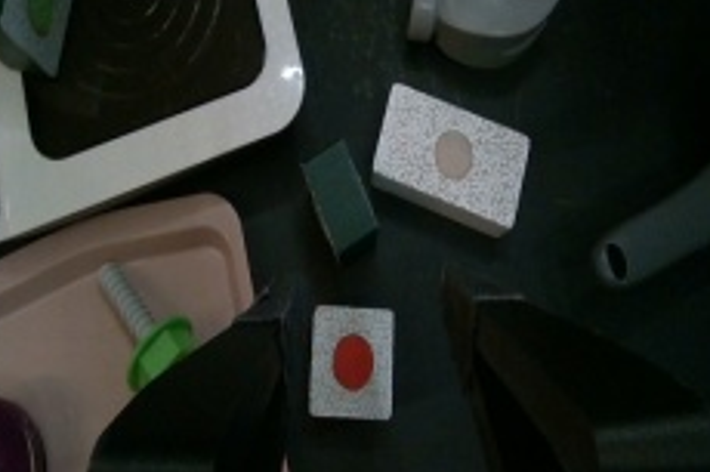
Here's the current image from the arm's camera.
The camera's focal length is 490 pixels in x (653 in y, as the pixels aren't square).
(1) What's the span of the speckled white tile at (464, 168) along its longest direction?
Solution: 6.5 centimetres
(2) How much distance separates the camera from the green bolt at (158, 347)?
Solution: 19.5 centimetres
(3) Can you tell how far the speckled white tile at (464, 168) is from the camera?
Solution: 21.6 centimetres
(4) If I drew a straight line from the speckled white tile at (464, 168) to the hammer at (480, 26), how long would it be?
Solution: 5.1 centimetres
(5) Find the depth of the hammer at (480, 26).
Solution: 22.2 centimetres
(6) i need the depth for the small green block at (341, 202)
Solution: 20.3 centimetres
